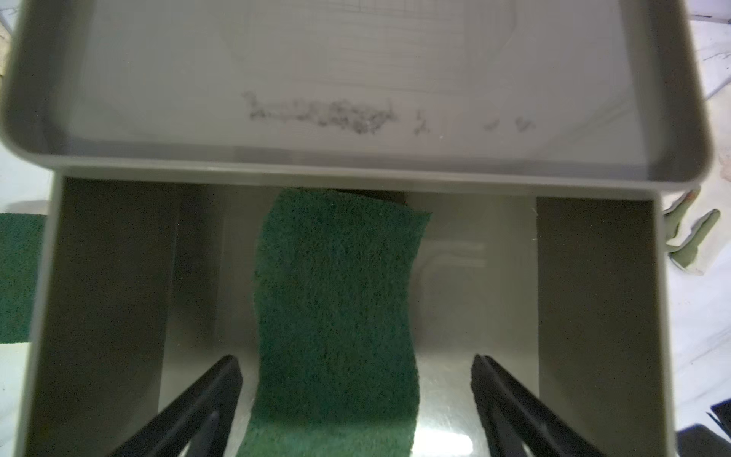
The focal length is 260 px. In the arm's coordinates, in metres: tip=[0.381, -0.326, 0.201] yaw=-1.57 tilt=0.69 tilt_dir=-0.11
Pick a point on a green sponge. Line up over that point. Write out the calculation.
Green sponge: pixel (335, 296)
Spot straight below the gripper: (357, 362)
Offset right in the picture ≈ -0.009 m
Offset up in the picture ≈ 0.025 m
Picture right, in the arm's axes = (cos(yaw), sin(yaw)) = (cos(-1.57), sin(-1.57)) = (0.001, -1.000)
Picture up, in the arm's axes = (-sin(yaw), cos(yaw)) = (1.000, 0.001)
Move = offset right · picture right + offset up · picture up = -0.009 · (0.001, -1.000) + 0.025 · (1.000, 0.001) = (0.025, 0.009) m
New position = tip + move = (0.381, -0.326) + (0.025, 0.009) = (0.406, -0.317) m
Length of the move = √(0.025² + 0.009²) = 0.027 m
Already lined up (within 0.02 m)? 0.027 ≥ 0.02, so no
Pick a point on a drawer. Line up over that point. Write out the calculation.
Drawer: pixel (107, 296)
Spot straight below the gripper: (357, 362)
Offset right in the picture ≈ -0.091 m
Offset up in the picture ≈ 0.026 m
Picture right, in the arm's axes = (cos(yaw), sin(yaw)) = (cos(-1.57), sin(-1.57)) = (0.001, -1.000)
Picture up, in the arm's axes = (-sin(yaw), cos(yaw)) = (1.000, 0.001)
Move = offset right · picture right + offset up · picture up = -0.091 · (0.001, -1.000) + 0.026 · (1.000, 0.001) = (0.026, 0.091) m
New position = tip + move = (0.381, -0.326) + (0.026, 0.091) = (0.407, -0.235) m
Length of the move = √(0.026² + 0.091²) = 0.095 m
Already lined up (within 0.02 m)? 0.095 ≥ 0.02, so no
